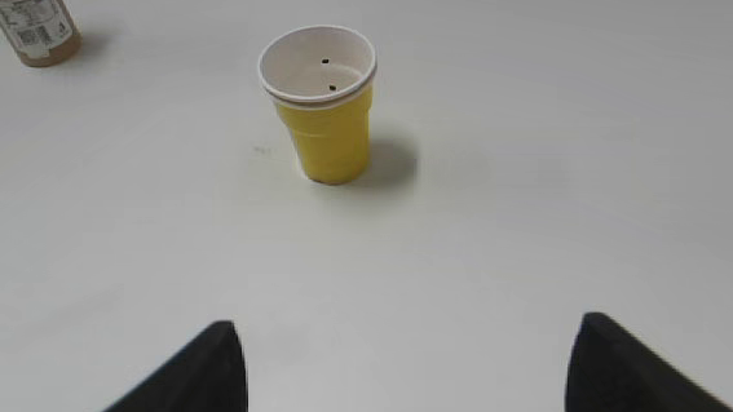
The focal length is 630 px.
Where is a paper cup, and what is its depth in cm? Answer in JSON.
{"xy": [317, 69], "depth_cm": 41.3}
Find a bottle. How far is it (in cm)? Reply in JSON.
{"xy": [35, 22], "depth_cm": 48.4}
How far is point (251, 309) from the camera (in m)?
0.37
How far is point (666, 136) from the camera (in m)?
0.44
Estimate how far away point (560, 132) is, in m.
0.45
